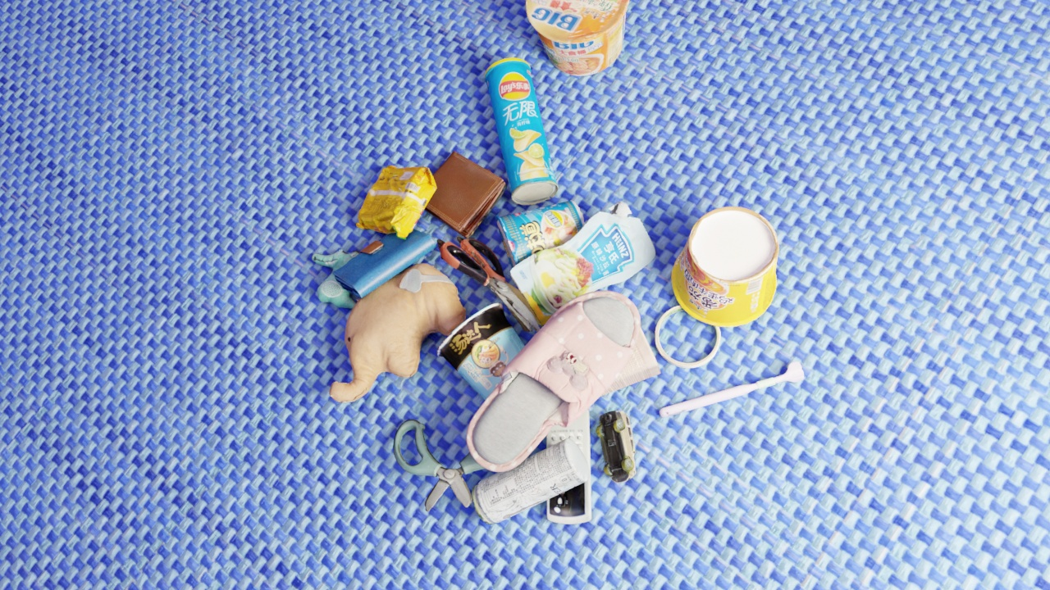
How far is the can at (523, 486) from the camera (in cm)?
95.3
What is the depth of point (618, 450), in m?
0.952
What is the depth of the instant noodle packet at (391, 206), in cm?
109.8
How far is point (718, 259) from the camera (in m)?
0.915
